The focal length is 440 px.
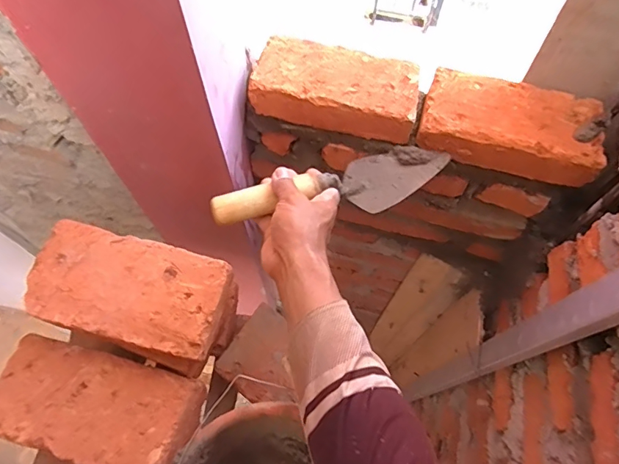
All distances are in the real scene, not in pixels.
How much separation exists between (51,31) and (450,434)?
0.864 m

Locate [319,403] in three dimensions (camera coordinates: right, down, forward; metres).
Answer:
(0.008, 0.133, 0.344)

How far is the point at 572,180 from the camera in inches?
20.08

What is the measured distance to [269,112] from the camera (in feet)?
1.779

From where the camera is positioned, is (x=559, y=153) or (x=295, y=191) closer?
(x=295, y=191)

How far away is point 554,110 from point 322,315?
37.1cm

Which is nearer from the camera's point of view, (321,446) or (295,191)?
(321,446)

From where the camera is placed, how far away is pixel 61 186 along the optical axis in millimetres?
802

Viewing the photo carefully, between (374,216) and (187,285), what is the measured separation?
1.185ft

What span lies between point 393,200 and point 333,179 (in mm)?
78

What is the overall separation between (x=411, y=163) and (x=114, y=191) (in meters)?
0.486

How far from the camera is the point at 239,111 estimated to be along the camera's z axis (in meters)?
0.551

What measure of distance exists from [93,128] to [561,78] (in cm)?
55.3

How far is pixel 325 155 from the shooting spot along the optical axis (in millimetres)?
586

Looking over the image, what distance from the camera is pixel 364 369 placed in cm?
34.4

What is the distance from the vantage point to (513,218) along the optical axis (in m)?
0.599

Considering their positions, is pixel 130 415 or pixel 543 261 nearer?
pixel 130 415

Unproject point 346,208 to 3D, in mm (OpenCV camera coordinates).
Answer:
(60, -39, 720)

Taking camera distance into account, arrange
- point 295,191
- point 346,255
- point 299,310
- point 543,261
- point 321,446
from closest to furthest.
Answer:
point 321,446, point 299,310, point 295,191, point 543,261, point 346,255

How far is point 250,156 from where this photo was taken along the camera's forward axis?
25.50 inches

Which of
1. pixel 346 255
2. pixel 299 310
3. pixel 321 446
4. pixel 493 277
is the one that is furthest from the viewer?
pixel 346 255

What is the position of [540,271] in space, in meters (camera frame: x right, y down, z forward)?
(0.298, 0.050, 0.570)

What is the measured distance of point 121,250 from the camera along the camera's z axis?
464 mm
